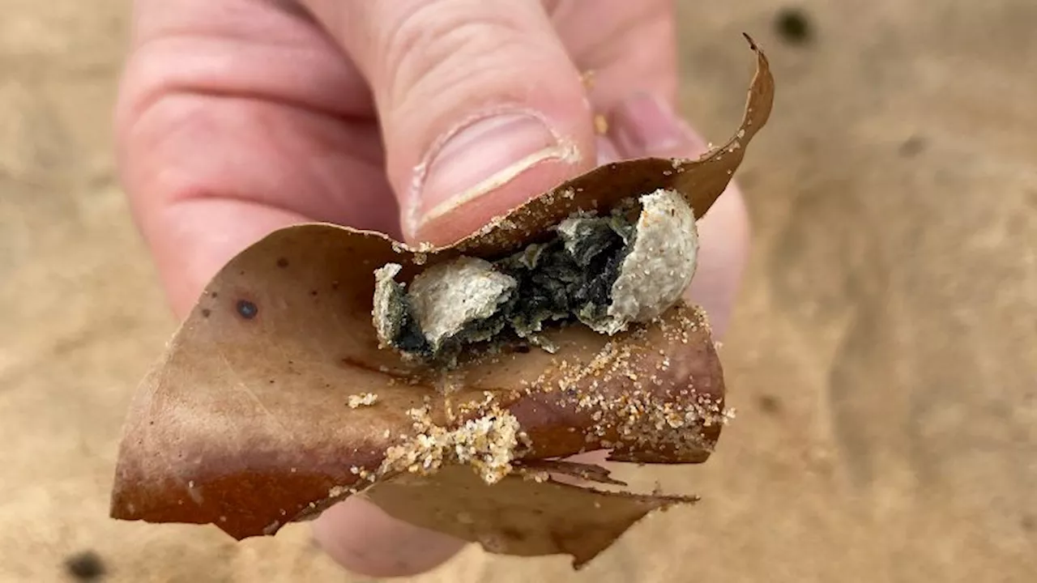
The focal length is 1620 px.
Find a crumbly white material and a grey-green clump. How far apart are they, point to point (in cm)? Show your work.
Crumbly white material: pixel (655, 261), depth ≈ 15.2 cm
Grey-green clump: pixel (548, 283), depth ≈ 16.0 cm
Offset across the image ≈ 1.0 cm
Depth offset = 16.0 - 15.2 = 0.8 cm
Total distance = sqrt(offset across the image^2 + depth offset^2) = sqrt(1.0^2 + 0.8^2) = 1.3 cm
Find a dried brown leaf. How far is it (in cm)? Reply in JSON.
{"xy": [381, 414], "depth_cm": 15.1}
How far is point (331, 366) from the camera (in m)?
0.16
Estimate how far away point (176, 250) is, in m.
0.23
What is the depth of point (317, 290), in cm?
16.0
